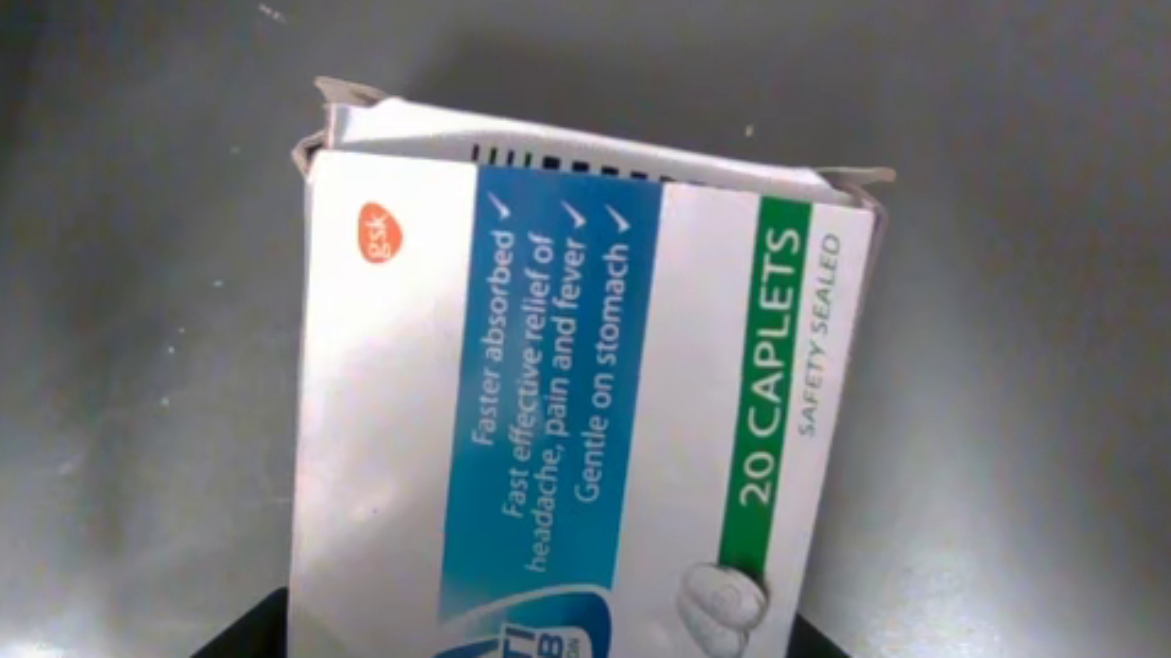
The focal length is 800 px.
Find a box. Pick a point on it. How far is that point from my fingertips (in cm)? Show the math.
Where the fingertips would meet: pixel (501, 629), depth: about 9.5 cm
Box: pixel (583, 320), depth: about 7.2 cm
Ahead = object depth - fingertip depth = 7.2 - 9.5 = -2.3 cm
Right of the fingertips: about 0.8 cm
Down from the fingertips: about -3.6 cm
Total distance = sqrt(ahead^2 + right^2 + down^2) = sqrt((-2.3)^2 + 0.8^2 + (-3.6)^2) = 4.3 cm
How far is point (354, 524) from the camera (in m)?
0.074
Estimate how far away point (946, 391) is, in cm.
11.5
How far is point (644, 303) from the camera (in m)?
0.071
